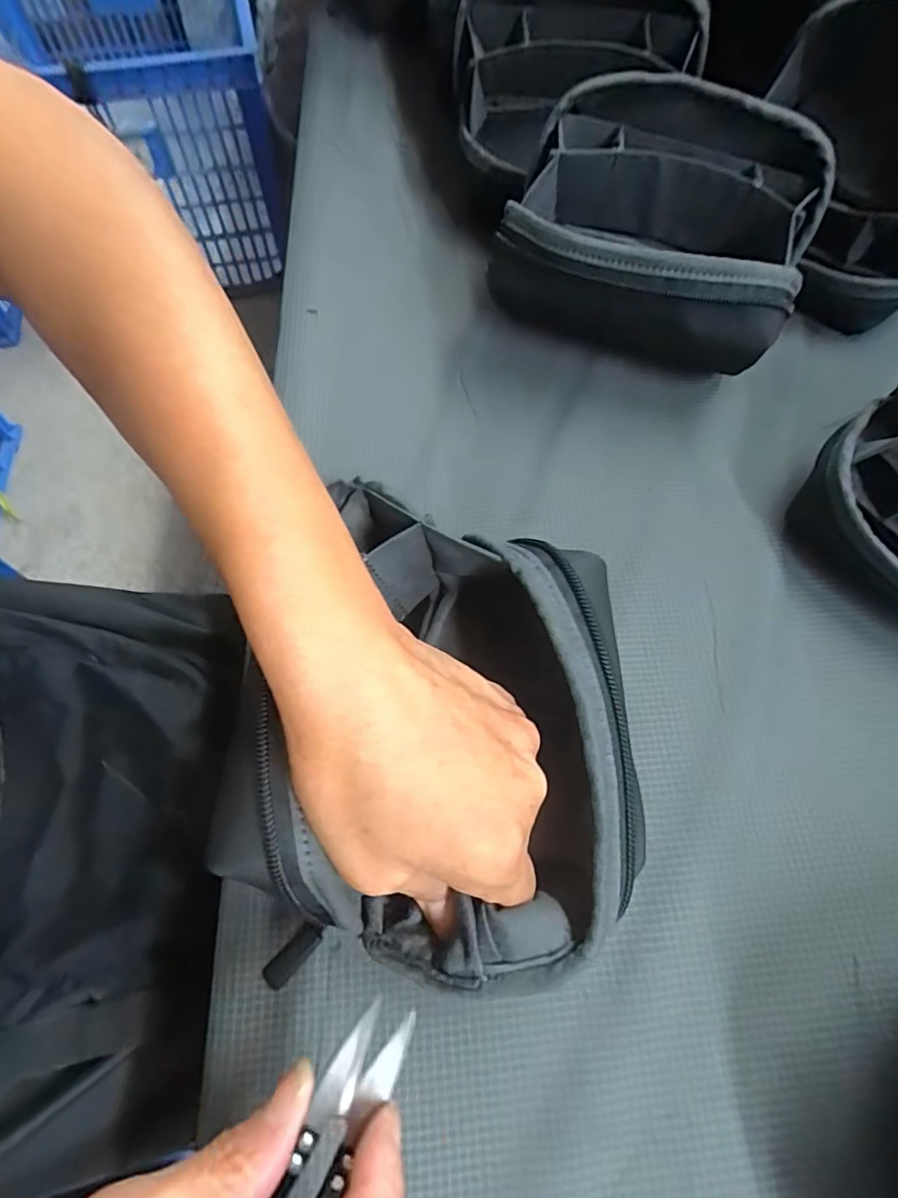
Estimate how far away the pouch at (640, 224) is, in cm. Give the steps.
Edges: (506, 204), (795, 302)
Real size ≈ 17.7 cm
Size in the image = √((795 - 506)² + (302 - 204)²) = 305 px
Focal length ≈ 560 px
Depth = focal length · real size / size in the image = 560 · 17.7 / 305 = 32.5 cm
